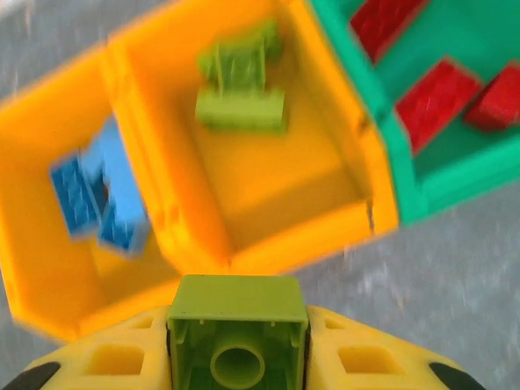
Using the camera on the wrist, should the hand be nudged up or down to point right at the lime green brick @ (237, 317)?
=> Up in the wrist-cam view.
